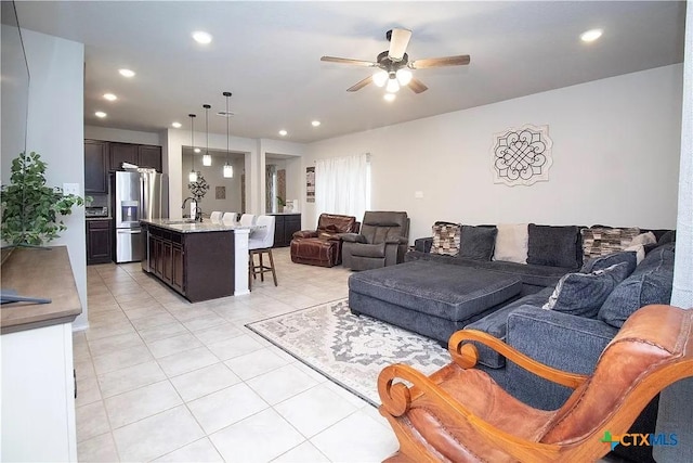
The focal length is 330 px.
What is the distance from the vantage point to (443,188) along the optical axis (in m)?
5.43

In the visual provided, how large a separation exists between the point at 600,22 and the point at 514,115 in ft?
6.50

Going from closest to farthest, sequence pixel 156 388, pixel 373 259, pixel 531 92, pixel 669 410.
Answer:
pixel 669 410 < pixel 156 388 < pixel 531 92 < pixel 373 259

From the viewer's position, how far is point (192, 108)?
5090mm

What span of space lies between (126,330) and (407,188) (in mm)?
4599

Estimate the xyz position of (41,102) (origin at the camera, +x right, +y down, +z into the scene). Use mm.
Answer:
(-2576, -1089, 2820)

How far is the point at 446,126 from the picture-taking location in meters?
5.33

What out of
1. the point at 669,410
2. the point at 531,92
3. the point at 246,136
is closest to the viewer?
the point at 669,410

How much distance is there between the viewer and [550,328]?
1621 mm

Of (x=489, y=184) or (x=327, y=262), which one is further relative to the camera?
(x=327, y=262)

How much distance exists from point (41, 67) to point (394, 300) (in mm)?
3644

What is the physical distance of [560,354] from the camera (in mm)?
1579

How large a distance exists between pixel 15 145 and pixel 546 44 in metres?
4.55

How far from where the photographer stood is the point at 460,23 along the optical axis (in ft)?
8.55

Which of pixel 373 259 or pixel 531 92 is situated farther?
pixel 373 259

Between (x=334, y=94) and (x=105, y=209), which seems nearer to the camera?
(x=334, y=94)

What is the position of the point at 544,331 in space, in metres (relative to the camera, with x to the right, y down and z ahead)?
(0.97, 0.49, 1.64)

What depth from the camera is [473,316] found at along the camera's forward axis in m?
2.72

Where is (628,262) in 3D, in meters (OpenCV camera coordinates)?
(1.71, 0.19, 2.02)

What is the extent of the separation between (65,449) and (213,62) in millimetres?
3368

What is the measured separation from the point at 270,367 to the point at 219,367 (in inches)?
14.4

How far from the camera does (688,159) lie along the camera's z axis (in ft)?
3.74

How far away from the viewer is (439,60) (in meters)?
2.58
